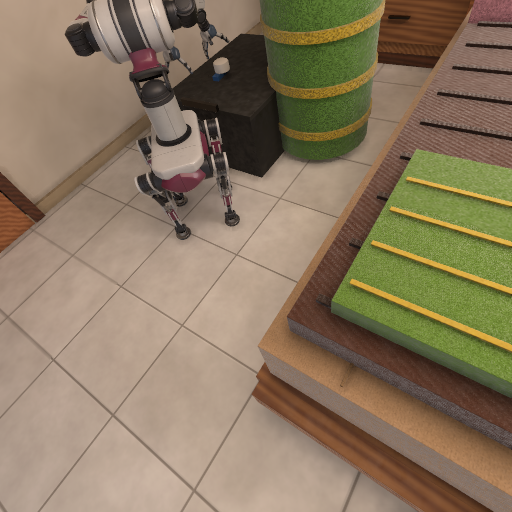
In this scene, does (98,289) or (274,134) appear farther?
(274,134)

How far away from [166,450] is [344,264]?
1.086 metres

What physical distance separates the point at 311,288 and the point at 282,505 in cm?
85.6

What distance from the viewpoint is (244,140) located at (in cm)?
201.7

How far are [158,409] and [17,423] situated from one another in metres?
0.703

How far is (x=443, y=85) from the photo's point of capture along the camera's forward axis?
1.375 metres

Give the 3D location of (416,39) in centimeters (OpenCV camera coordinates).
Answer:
(127.0, -171.3, 251.5)

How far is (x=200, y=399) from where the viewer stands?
1.427m

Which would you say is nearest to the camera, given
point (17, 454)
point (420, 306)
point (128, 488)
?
point (420, 306)

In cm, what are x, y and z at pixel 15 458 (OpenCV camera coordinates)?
(-107.3, 90.4, 141.8)

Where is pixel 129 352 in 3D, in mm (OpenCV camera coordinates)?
(-645, 492, 1620)

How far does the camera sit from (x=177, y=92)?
7.070 feet

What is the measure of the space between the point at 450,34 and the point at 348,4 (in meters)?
1.461

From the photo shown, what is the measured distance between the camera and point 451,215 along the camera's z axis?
900mm

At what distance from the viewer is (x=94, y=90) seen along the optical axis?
7.875ft

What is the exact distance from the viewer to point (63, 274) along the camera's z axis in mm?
2008

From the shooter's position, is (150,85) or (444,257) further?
(150,85)

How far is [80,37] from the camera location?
1.366m

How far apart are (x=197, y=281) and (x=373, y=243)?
1.146m

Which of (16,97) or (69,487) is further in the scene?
(16,97)

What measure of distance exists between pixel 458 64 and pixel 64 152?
8.314ft

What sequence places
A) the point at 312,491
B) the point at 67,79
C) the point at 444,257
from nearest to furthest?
the point at 444,257
the point at 312,491
the point at 67,79

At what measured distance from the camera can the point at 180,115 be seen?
1582 mm
